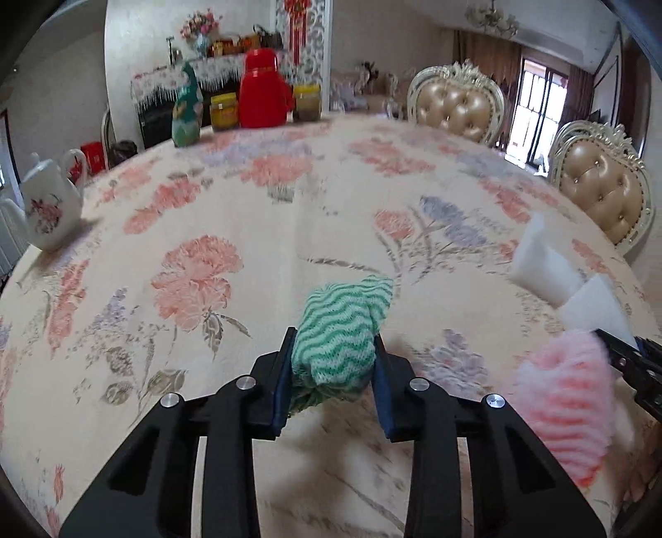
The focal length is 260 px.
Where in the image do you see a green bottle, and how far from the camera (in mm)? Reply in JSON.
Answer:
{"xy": [186, 116], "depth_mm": 474}

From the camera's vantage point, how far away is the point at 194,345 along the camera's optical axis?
15.3 centimetres

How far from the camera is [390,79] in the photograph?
10.172 feet

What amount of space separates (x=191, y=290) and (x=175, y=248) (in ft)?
0.243

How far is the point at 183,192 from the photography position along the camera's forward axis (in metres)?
0.322

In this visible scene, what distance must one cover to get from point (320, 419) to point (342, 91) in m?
3.501

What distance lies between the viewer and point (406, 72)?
10.652 ft

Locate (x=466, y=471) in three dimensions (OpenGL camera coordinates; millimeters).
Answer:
(73, -109, -94)

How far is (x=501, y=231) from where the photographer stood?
0.901 feet

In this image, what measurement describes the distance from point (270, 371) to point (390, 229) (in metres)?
0.210

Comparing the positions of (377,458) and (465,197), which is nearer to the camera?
(377,458)

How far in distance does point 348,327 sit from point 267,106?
69.0cm

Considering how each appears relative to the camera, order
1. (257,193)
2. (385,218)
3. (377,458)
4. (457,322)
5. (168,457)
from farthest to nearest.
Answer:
(257,193) > (385,218) > (457,322) > (377,458) > (168,457)

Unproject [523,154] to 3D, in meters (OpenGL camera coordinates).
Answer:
(3.720, 2.336, -3.550)

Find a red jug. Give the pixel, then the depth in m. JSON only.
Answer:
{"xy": [265, 91], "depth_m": 0.535}

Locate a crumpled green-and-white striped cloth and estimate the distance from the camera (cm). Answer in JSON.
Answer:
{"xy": [339, 327], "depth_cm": 9.7}

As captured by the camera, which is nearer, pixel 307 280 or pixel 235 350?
pixel 235 350

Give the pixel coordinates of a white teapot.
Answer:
[50, 211]

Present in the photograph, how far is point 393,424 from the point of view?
0.207 feet

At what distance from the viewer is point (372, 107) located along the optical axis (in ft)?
8.654

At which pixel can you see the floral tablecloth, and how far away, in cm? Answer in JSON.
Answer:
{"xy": [248, 207], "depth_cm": 28.5}

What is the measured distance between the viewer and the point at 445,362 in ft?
0.498
